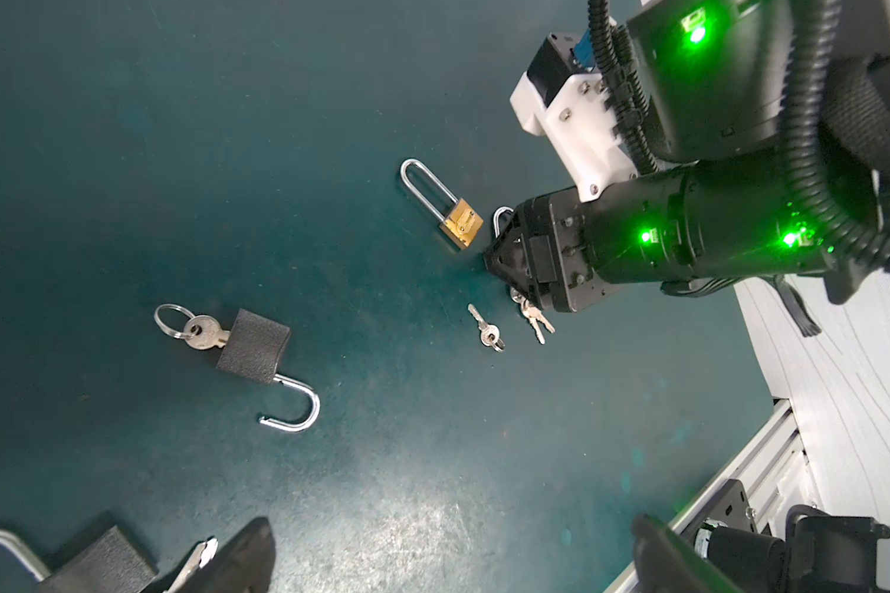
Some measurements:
**Suppose a robot labels objects in order along a horizontal pass, and the grey padlock at (83, 592) gets a later label than the brass padlock at (460, 223). Did it start at the left or right?**
right

**Turn the image a quarter turn anticlockwise: which of the key at (488, 332) or the brass padlock at (460, 223) is then nearer the left-hand edge?**
the brass padlock

**Would it be wrong to say the gripper is to the left of the grey padlock at (83, 592) in the wrist camera image?**
yes

**If the picture were mirrored top-to-bottom, would the brass padlock at (460, 223) then sit nearer the bottom edge than the key at (488, 332)?**
yes

**If a torch held at the camera lights two identical objects, which ends up lit more strongly, the grey padlock at (83, 592) or the brass padlock at (460, 223)?**
the grey padlock

